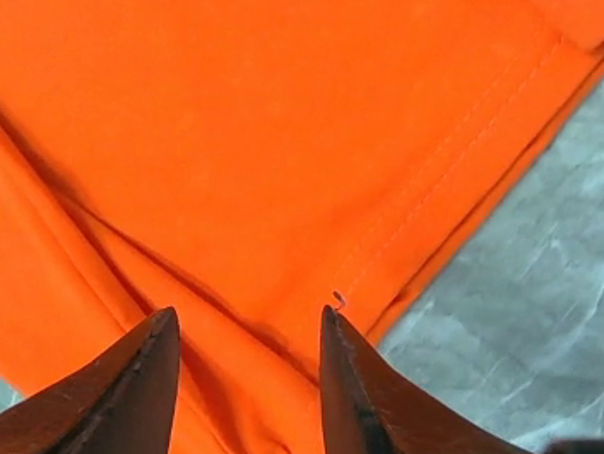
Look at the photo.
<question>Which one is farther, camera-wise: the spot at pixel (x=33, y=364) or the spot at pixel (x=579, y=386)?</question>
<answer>The spot at pixel (x=33, y=364), I'd say.</answer>
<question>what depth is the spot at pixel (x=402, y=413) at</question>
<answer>I'd say 8.9 centimetres.</answer>
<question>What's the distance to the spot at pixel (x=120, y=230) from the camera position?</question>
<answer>The depth is 21.6 centimetres.</answer>
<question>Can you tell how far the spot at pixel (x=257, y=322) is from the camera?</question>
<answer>Its depth is about 21.5 centimetres.</answer>
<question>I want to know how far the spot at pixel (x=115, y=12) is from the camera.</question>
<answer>It's 19.7 centimetres away.</answer>
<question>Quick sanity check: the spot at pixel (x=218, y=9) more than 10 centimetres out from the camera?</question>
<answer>Yes.</answer>
